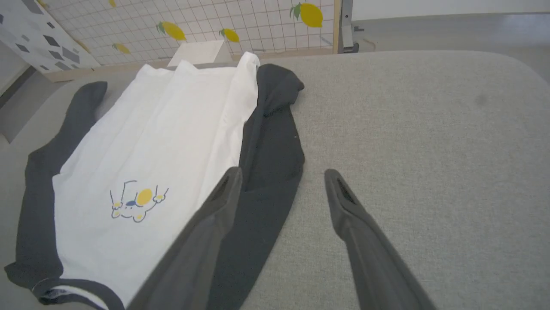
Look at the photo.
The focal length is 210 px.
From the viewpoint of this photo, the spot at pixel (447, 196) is 0.227 metres away.
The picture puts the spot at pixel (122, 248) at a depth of 0.260 metres.
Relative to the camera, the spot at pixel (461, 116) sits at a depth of 0.277 metres.
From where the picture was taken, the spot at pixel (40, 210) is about 0.319 metres away.
